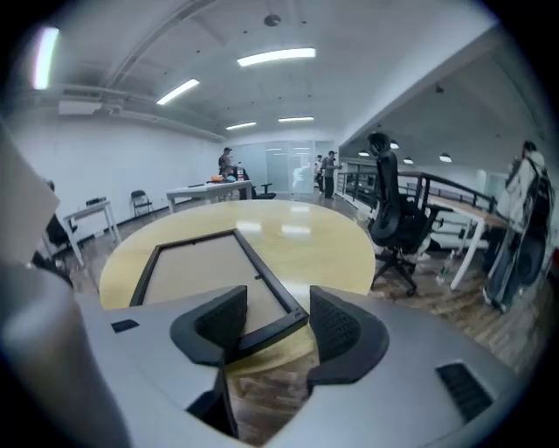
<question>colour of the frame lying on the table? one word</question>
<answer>Black</answer>
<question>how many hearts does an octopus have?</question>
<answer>Three hearts</answer>
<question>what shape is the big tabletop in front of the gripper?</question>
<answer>Round</answer>
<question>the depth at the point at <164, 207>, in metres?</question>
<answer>3.55 m</answer>
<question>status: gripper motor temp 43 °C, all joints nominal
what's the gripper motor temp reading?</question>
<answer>The gripper motor is at 43 °C.</answer>
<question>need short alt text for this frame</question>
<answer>Gripper over a table in an open office</answer>
